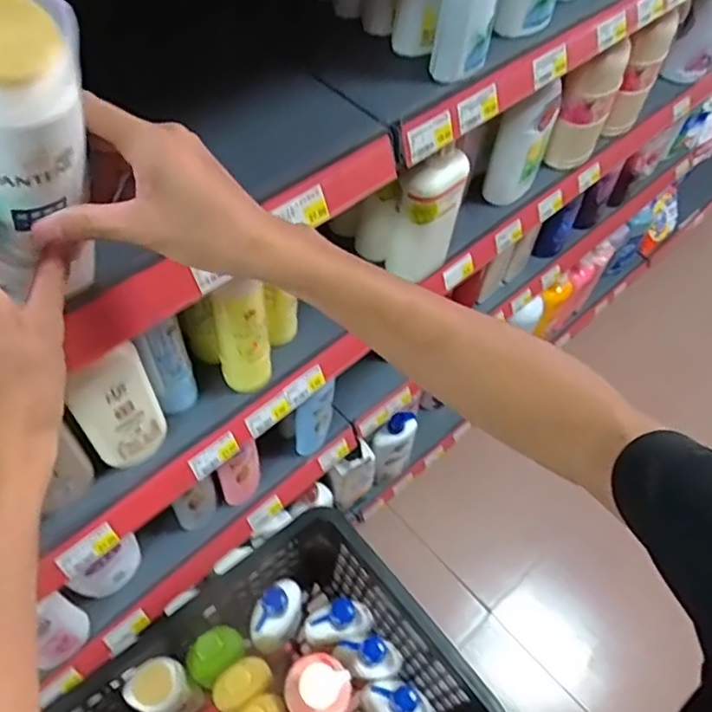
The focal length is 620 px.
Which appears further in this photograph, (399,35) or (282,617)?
(282,617)

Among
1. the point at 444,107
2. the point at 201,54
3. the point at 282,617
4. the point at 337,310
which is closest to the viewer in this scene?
the point at 337,310

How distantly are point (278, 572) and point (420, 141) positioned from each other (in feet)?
1.890

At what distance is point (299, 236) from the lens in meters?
0.364

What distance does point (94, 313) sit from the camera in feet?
1.496

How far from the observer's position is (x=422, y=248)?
2.685 ft

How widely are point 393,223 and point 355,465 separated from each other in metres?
0.533

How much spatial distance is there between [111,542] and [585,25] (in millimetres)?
849

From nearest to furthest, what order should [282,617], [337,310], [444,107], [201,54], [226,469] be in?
1. [337,310]
2. [444,107]
3. [201,54]
4. [282,617]
5. [226,469]

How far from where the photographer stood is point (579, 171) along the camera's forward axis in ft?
3.443

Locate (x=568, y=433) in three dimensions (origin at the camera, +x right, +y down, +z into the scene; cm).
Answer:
(12.8, 4.7, 37.0)

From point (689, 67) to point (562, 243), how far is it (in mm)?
415

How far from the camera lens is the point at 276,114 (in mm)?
713

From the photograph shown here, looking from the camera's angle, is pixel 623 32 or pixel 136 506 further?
pixel 623 32

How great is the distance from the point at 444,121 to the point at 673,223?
63.69 inches

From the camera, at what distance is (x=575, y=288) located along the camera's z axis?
61.51 inches

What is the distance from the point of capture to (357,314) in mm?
366

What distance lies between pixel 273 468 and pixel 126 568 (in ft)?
0.877

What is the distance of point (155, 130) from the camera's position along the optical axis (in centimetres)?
32.0

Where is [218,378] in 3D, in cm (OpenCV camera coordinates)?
(-16.8, 2.8, 75.5)

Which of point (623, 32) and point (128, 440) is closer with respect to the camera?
point (128, 440)

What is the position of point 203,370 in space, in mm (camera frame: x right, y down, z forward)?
(-188, 18, 761)

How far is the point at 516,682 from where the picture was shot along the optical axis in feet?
4.478
